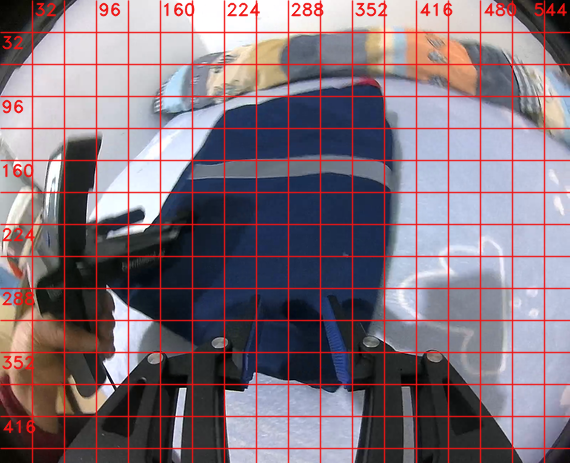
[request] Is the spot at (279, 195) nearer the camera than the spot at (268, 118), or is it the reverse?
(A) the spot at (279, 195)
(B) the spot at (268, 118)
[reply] (A) the spot at (279, 195)
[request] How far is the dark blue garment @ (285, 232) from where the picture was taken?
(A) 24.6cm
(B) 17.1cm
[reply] (B) 17.1cm
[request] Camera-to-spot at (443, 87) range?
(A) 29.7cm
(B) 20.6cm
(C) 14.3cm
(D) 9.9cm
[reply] (A) 29.7cm
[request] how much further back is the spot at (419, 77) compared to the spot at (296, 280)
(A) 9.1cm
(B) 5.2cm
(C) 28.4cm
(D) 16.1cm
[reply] (D) 16.1cm
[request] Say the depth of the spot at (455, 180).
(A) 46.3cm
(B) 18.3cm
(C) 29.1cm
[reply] (B) 18.3cm
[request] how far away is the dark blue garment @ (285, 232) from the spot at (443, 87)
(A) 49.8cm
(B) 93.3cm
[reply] (A) 49.8cm
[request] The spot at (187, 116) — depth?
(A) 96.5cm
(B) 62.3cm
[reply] (B) 62.3cm
